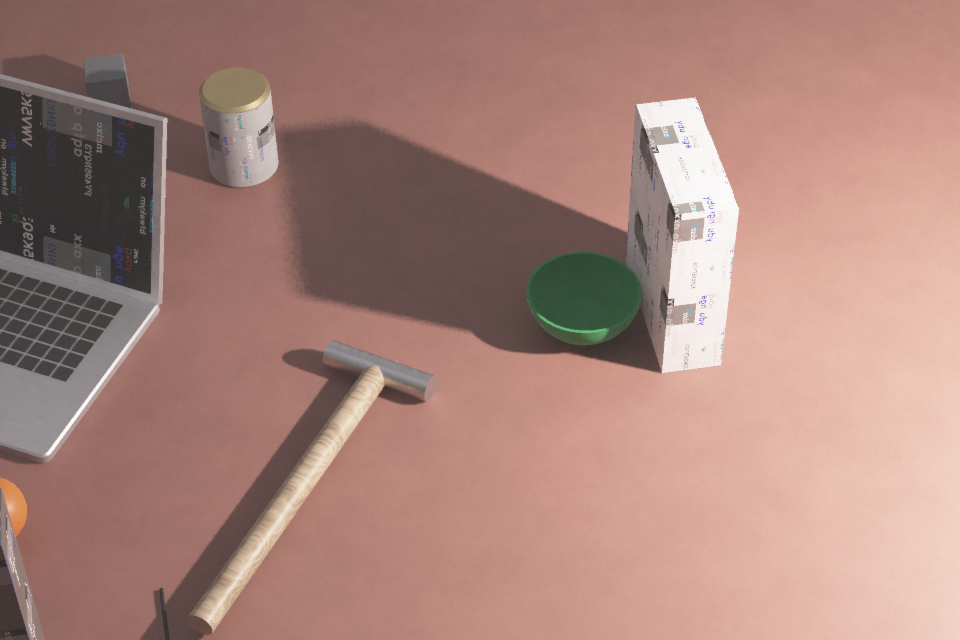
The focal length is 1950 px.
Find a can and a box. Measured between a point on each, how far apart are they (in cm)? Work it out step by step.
Can: pixel (239, 127), depth ≈ 201.4 cm
Box: pixel (680, 233), depth ≈ 175.2 cm
Gap in the image plane ≈ 44.6 cm
Depth gap = 201.4 - 175.2 = 26.2 cm
Distance = √(gap in the image plane² + depth gap²) = √(44.6² + 26.2²) = 51.7 cm
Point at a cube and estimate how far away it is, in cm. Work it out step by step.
Position in the image: (107, 79)
Edge pixels: (86, 85), (127, 80)
Apparent span = √((127 - 86)² + (85 - 80)²) = 41 px
Physical span ≈ 4.4 cm
Depth = focal length × physical span / apparent span = 1950 × 4.4 / 41 = 209.3 cm
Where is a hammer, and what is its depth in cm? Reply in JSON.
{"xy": [309, 470], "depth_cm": 176.9}
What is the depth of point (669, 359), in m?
1.870
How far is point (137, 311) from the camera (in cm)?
193.2
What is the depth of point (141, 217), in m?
1.899
